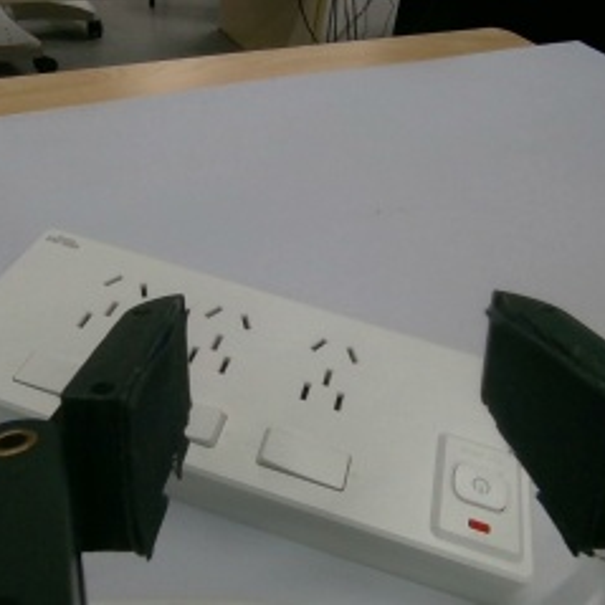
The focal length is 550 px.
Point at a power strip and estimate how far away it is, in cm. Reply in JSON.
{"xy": [350, 456], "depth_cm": 18.3}
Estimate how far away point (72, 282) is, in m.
0.222
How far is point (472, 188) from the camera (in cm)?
36.0
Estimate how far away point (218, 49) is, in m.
2.071
